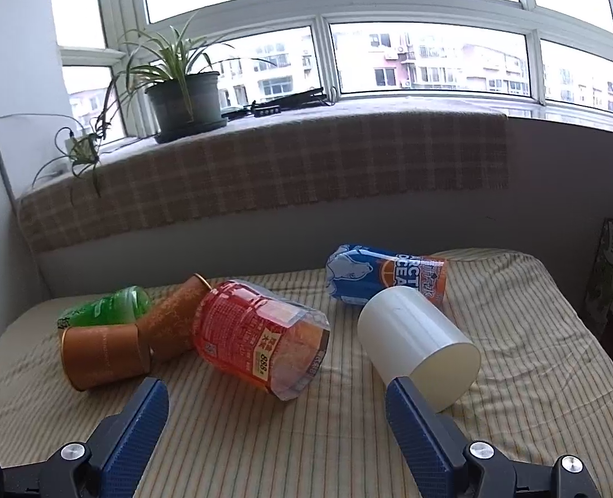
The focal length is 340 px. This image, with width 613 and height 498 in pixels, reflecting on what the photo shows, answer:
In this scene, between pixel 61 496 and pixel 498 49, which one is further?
pixel 498 49

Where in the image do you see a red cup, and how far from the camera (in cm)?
[261, 343], 24.4 cm

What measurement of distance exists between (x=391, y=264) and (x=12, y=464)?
442 millimetres

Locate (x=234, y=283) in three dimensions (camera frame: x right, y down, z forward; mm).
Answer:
(-63, 30, 298)

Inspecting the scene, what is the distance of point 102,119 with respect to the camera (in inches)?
18.53

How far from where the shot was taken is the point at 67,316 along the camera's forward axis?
0.330 metres

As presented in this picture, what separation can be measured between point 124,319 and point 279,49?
1.141 m

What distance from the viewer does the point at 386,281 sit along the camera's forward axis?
1.087 ft

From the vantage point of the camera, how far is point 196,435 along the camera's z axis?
0.242 m

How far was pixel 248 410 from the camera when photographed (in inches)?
10.40

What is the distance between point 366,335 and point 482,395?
0.373ft

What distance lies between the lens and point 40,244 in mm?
559

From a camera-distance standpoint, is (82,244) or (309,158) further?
(82,244)

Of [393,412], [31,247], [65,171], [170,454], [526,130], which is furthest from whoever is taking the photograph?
[65,171]

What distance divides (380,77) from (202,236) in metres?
0.974

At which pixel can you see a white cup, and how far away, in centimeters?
(418, 345), 21.8 centimeters

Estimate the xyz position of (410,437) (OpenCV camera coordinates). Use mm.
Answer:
(31, 53, 86)

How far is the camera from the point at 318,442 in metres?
0.229

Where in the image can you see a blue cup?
[384, 276]

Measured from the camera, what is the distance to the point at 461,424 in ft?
0.722
